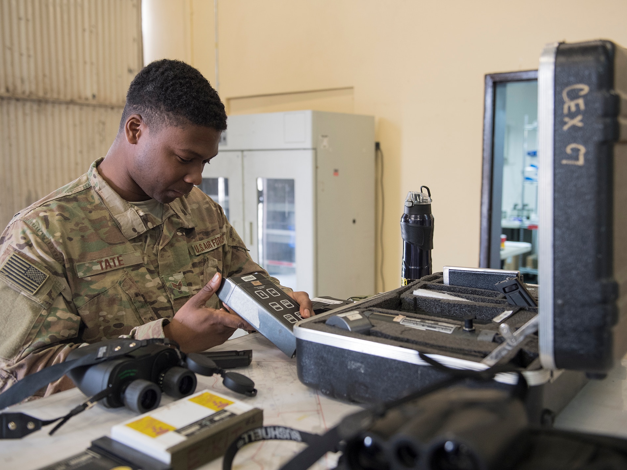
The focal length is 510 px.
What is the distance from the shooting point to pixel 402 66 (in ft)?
11.3

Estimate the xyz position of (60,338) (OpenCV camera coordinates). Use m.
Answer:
(-0.54, 0.22, 1.10)

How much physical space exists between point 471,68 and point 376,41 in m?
0.72

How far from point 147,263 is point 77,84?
124 inches

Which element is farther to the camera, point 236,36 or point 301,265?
point 236,36

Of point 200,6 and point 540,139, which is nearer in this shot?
point 540,139

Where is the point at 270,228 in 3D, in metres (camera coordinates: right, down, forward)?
(-0.29, -0.04, 3.49)

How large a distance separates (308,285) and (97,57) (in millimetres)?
2481

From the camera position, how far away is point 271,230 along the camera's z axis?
3.49 meters

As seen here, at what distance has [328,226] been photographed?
10.9 ft

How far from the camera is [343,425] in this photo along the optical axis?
0.51 meters

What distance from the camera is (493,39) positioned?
3.09 metres

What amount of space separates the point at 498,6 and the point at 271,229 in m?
1.97

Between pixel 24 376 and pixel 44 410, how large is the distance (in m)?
0.23

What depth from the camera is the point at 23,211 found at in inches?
49.0

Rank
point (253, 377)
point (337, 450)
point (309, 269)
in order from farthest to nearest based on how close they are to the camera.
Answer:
point (309, 269), point (253, 377), point (337, 450)

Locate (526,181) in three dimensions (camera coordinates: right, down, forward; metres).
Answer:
(2.19, -0.55, 5.25)

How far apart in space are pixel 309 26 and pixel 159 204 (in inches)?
111

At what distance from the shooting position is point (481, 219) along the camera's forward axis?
3255 millimetres

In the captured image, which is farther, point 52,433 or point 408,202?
point 408,202

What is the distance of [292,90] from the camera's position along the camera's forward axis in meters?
3.98

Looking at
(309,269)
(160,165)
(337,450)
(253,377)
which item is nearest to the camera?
(337,450)

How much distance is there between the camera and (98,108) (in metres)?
4.04
